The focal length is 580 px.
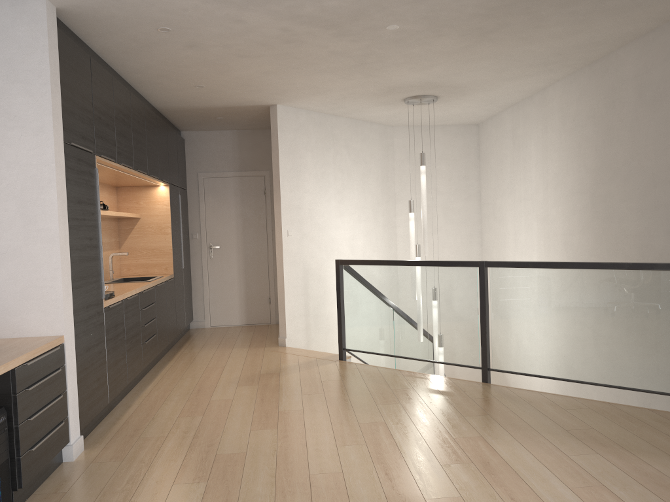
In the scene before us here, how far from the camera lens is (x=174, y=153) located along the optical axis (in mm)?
7087

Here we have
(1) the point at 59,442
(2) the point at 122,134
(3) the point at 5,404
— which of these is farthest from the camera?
(2) the point at 122,134

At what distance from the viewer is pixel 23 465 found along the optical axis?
2831 millimetres

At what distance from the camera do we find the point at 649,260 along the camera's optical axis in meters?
4.47

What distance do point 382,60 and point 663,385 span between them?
324cm

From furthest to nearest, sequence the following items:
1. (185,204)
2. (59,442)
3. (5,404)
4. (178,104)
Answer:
(185,204) → (178,104) → (59,442) → (5,404)

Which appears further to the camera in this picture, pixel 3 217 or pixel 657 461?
pixel 3 217

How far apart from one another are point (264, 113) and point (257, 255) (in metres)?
2.07

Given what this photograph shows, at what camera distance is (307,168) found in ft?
22.2

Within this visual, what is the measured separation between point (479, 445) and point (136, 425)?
2313 mm

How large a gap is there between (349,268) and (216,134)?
3.38 metres

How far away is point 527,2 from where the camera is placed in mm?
3671

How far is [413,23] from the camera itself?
397cm

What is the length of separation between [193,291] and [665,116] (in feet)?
19.5

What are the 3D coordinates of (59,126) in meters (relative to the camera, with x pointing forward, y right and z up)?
(3.46, -1.64, 0.74)

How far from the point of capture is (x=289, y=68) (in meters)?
4.99

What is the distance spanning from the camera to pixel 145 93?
5.66 metres

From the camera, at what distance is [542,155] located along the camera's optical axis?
6245mm

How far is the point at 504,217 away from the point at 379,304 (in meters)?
2.77

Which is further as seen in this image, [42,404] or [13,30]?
[13,30]

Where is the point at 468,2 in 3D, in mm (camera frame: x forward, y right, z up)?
(3632, 833, 1558)

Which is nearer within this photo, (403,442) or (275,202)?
(403,442)

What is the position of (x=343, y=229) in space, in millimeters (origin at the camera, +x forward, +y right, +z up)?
(7283, 111, 267)
